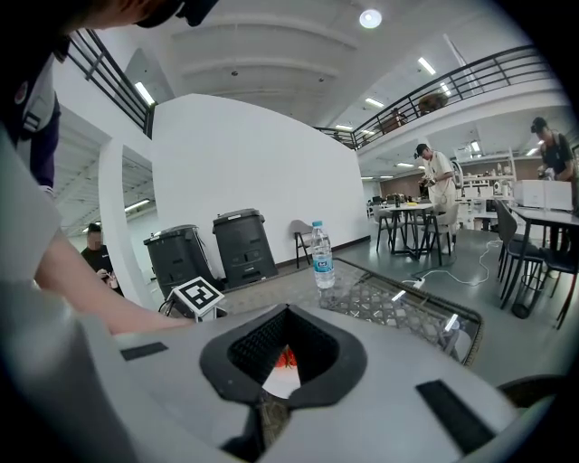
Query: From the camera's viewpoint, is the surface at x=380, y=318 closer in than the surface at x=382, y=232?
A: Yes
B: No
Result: A
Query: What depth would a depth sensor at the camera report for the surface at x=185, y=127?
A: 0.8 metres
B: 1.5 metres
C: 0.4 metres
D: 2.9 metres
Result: B
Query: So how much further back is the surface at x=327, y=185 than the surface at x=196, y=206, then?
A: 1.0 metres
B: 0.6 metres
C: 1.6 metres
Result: B
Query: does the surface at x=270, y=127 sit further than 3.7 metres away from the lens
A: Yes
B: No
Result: B
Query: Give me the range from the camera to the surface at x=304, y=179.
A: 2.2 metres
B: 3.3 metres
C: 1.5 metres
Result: A
